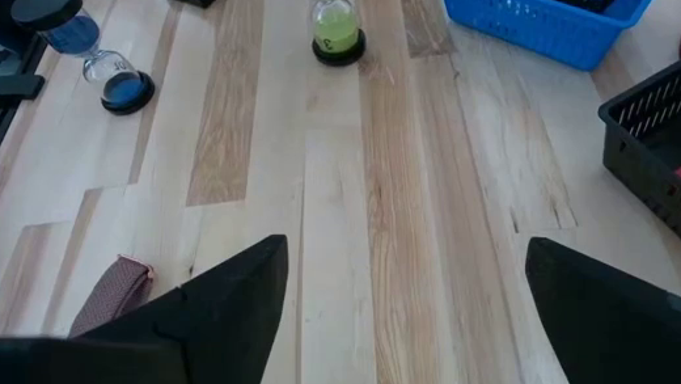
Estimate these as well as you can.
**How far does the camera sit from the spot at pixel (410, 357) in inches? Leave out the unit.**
9.4

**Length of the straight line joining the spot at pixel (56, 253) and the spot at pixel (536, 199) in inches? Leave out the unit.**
13.3

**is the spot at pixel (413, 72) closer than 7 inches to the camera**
no

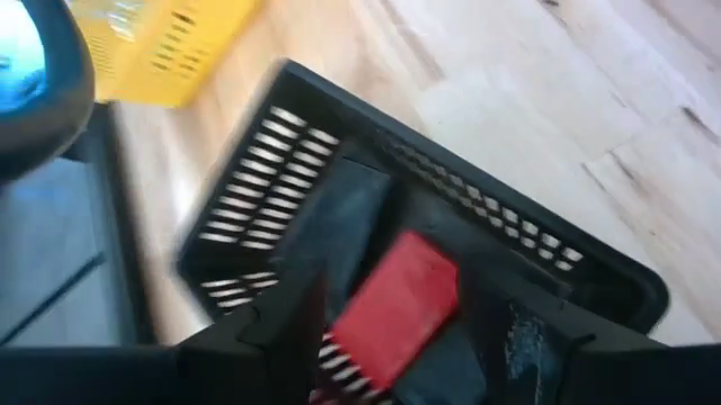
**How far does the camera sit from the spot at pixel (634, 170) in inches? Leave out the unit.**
5.3

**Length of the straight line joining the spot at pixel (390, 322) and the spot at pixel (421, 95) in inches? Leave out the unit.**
4.3

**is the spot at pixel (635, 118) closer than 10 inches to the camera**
yes

